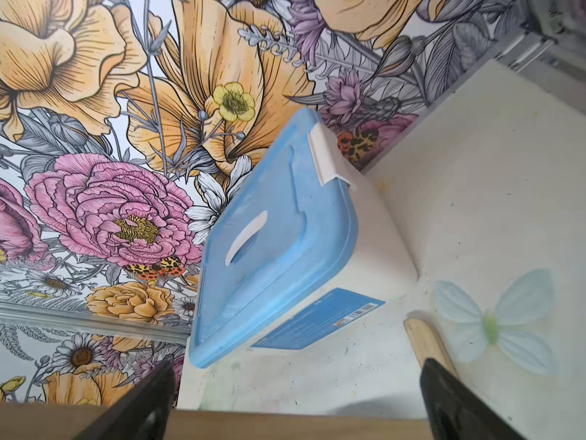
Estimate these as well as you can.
### From the surface at (326, 24), how far is the blue-lidded box seen at (277, 236)?
A: 16.6 inches
B: 10.8 inches
C: 25.5 inches
B: 10.8 inches

### In three-dimensional space, how far apart are the surface at (15, 289) and the surface at (190, 52)?
A: 143.9 inches
B: 67.1 inches
C: 308.5 inches
D: 31.3 inches
D: 31.3 inches

### Find the distance between the surface at (503, 391) and the surface at (558, 411).
A: 0.5 inches
B: 0.3 inches
C: 1.4 inches
D: 0.8 inches
C: 1.4 inches

### Report the depth value at the blue-lidded box seen at (277, 236).
A: 11.2 inches
B: 16.5 inches
C: 24.4 inches
A: 11.2 inches

### For this image, determine the depth of the surface at (558, 411).
A: 7.6 inches
B: 4.6 inches
A: 7.6 inches

### I'd like the distance from the camera to the surface at (316, 202).
A: 9.6 inches
B: 17.8 inches
A: 9.6 inches

### Is the surface at (326, 24) at less than 6 inches from the camera?
A: Yes
B: No
B: No

